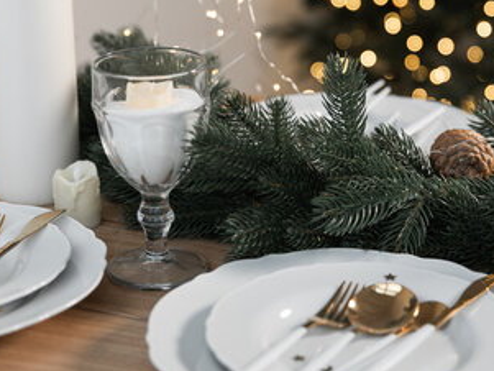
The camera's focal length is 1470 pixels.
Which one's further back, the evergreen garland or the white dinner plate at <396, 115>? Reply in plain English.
I'd go with the white dinner plate.

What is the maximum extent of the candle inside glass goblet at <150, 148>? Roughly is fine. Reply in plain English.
166 mm or so.

